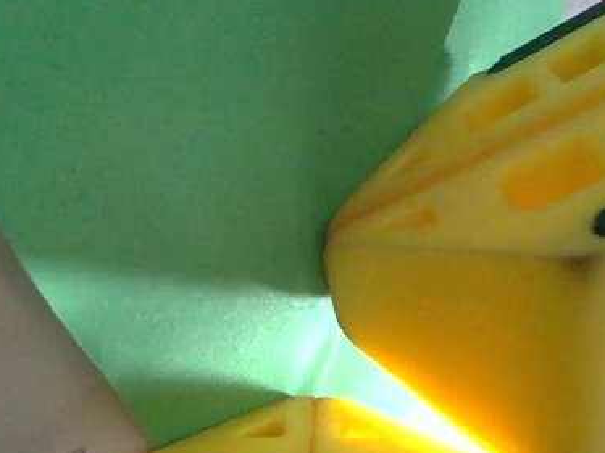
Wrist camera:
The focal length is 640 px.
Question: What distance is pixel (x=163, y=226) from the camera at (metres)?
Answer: ~0.067 m.

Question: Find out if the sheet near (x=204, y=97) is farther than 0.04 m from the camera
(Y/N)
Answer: Y.

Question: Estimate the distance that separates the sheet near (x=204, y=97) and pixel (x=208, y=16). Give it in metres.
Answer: ~0.008 m.

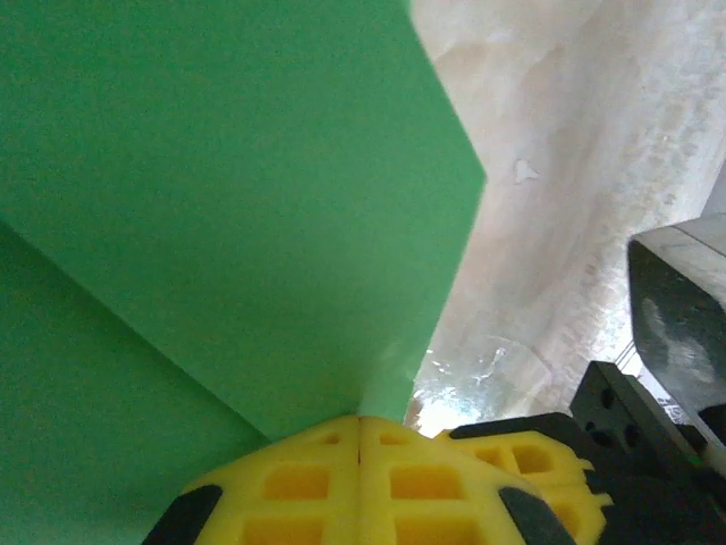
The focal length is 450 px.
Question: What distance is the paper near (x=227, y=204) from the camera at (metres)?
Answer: ~0.060 m.

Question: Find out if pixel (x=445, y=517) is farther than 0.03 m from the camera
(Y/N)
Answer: Y.

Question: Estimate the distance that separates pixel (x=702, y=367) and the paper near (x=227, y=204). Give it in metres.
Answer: ~0.109 m.

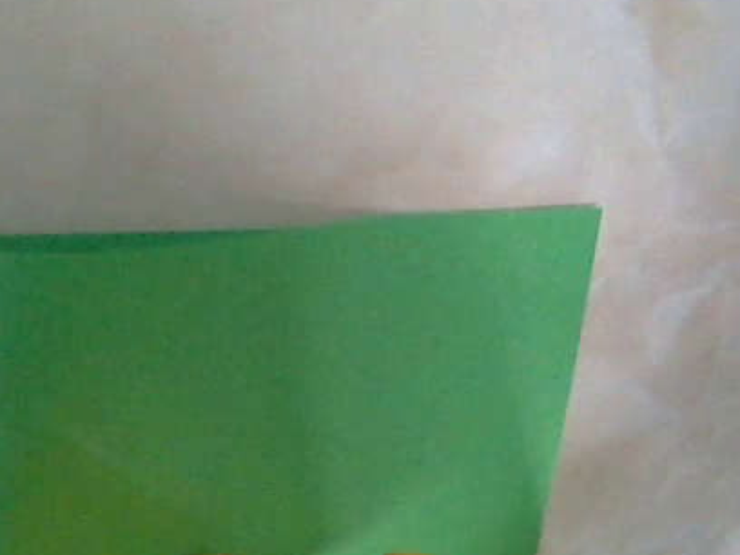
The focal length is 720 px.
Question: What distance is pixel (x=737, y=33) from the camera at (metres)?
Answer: ~0.133 m.

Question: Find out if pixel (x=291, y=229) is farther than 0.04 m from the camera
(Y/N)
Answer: Y.

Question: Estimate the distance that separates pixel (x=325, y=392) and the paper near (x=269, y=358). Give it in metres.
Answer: ~0.011 m.

